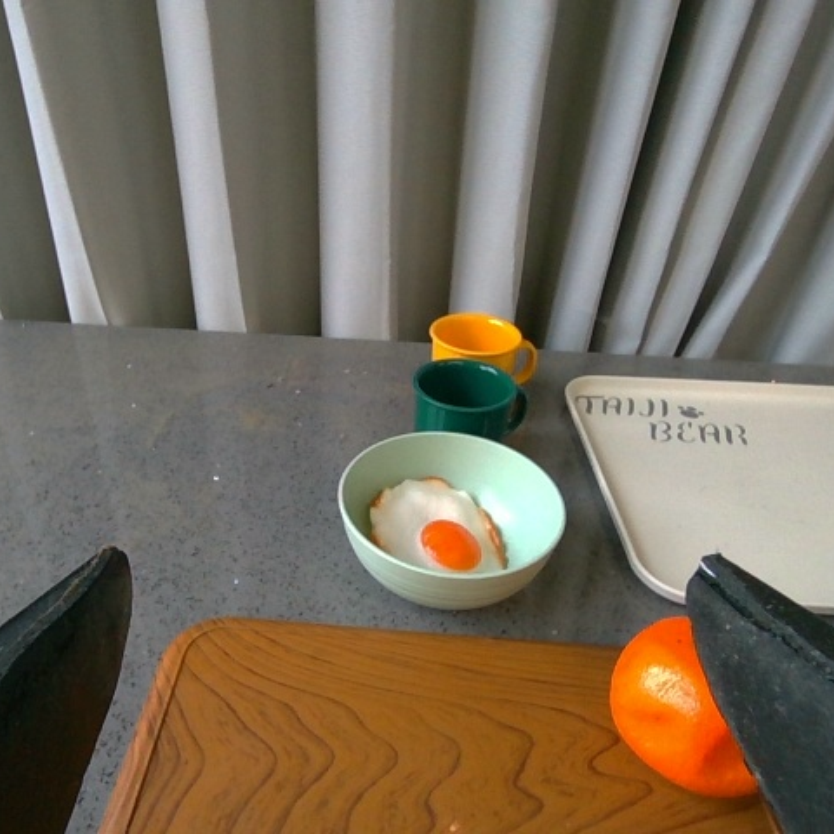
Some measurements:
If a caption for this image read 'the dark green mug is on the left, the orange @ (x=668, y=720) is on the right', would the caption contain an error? no
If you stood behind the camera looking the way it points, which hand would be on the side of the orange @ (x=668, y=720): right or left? right
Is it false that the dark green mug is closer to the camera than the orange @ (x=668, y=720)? yes
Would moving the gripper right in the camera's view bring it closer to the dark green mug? yes
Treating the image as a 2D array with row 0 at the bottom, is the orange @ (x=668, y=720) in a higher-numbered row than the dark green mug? no
